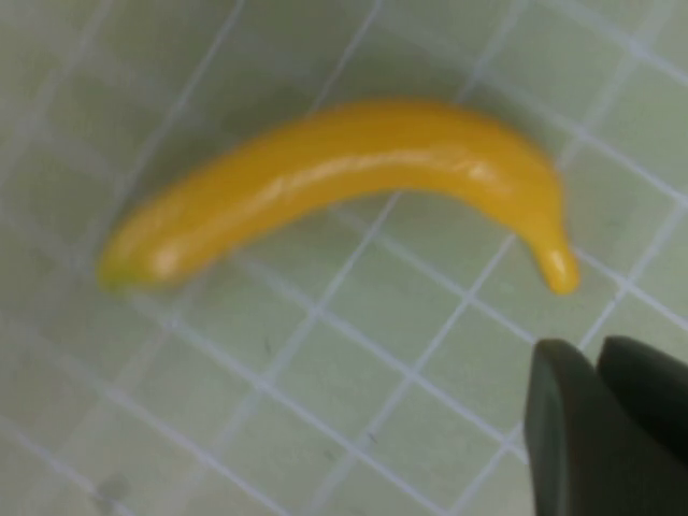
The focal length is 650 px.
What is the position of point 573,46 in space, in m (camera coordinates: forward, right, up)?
(0.258, 0.091, 0.089)

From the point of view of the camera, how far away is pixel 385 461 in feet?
0.893

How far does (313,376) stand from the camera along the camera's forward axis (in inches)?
10.71

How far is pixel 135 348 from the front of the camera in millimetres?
276

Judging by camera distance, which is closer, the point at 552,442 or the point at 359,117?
the point at 552,442

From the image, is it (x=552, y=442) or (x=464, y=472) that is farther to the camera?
(x=464, y=472)

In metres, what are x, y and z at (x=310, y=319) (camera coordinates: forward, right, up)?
(0.271, -0.013, -0.020)

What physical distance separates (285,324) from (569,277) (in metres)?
0.114

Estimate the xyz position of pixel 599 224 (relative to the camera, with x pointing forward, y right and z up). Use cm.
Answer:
(26.0, 10.2, 1.9)

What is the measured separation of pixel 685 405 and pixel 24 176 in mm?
264

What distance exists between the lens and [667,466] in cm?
7.7

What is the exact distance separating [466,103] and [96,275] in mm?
168

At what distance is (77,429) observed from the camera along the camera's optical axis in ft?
0.918

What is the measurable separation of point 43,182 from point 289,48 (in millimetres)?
116

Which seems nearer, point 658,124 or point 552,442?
point 552,442

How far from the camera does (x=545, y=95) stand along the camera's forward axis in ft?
0.852

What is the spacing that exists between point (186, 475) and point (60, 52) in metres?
0.184

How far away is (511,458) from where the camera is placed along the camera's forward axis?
0.882 feet

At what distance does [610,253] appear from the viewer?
260 mm

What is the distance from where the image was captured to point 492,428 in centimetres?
26.8

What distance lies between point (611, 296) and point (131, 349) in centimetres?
19.8
